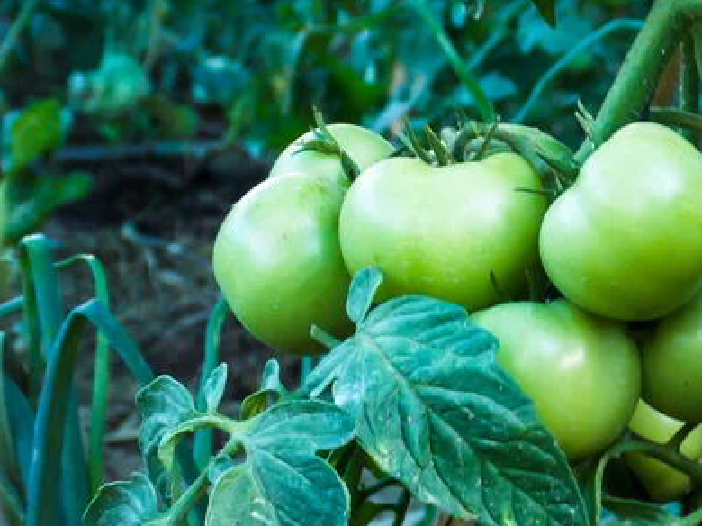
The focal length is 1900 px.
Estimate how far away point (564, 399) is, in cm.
67.3
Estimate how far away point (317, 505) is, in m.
0.630
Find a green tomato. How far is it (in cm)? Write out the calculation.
Position in the image: (447, 227)
Opposite edges: (341, 227), (539, 227)
Apparent size = 539 - 341 = 198 px
Actual size ≈ 7.1 cm
Depth = focal length × actual size / apparent size = 1900 × 7.1 / 198 = 68.1 cm
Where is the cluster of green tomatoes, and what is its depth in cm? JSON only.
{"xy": [494, 247], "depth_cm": 68.5}
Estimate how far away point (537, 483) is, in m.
0.632
